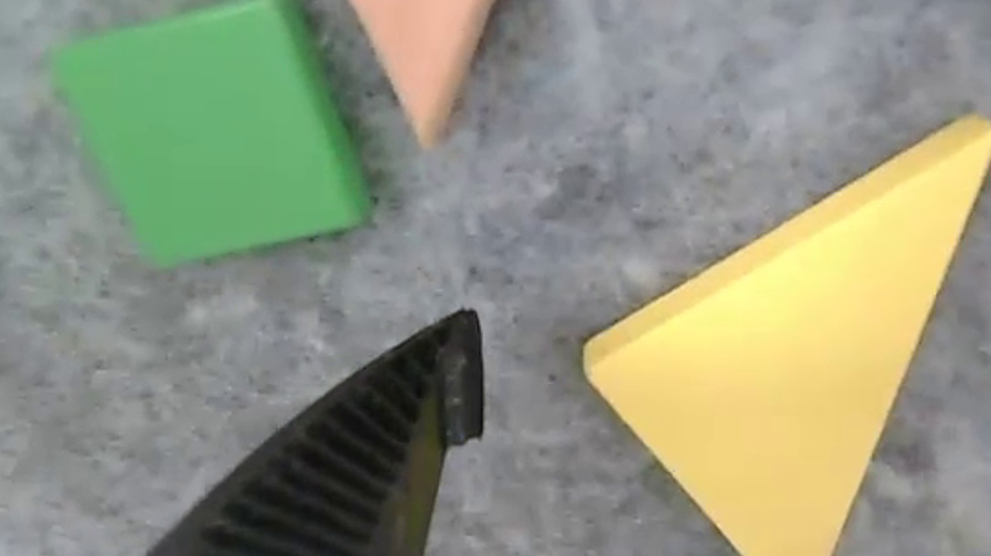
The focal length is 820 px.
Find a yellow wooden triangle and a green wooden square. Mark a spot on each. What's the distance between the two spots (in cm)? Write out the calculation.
Yellow wooden triangle: at (759, 374), depth ≈ 13.3 cm
Green wooden square: at (216, 134), depth ≈ 11.9 cm
Difference in the image plane ≈ 9.0 cm
Depth difference = 13.3 − 11.9 = 1.4 cm
Distance = √(difference in the image plane² + depth difference²) = √(9.0² + 1.4²) = 9.1 cm
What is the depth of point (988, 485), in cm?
15.3
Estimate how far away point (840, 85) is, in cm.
12.2
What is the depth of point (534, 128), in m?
0.127
